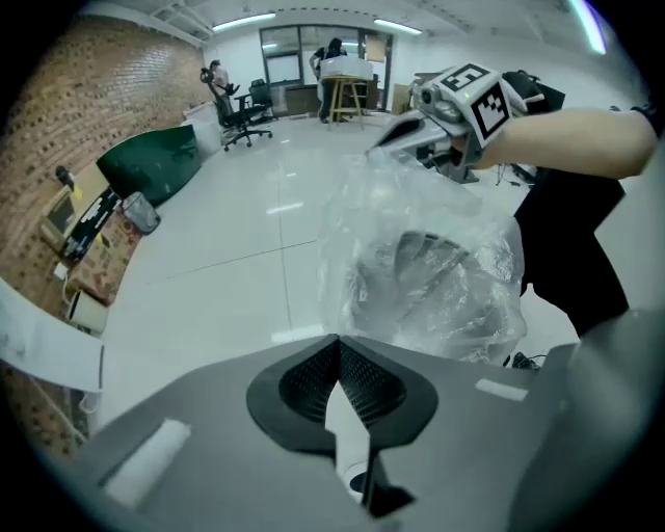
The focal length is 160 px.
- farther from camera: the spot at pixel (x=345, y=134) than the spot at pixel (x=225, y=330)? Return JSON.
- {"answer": true}
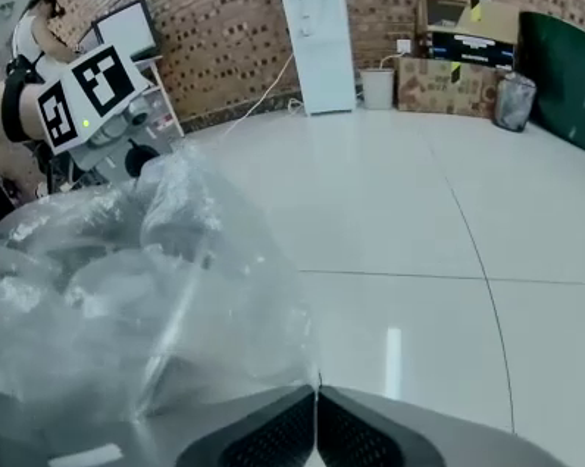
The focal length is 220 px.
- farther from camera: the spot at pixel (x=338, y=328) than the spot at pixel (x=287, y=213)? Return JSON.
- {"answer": false}
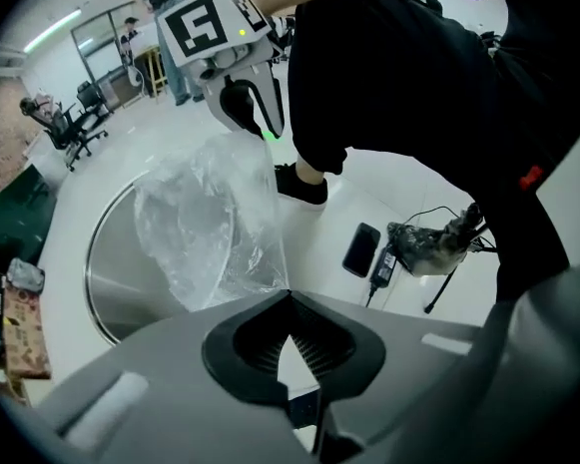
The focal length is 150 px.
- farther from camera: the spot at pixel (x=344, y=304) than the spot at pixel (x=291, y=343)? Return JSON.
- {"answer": false}
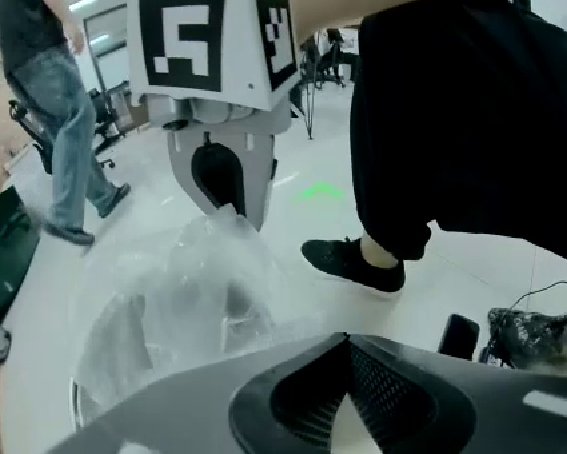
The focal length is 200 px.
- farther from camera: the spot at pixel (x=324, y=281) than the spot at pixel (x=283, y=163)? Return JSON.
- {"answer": false}
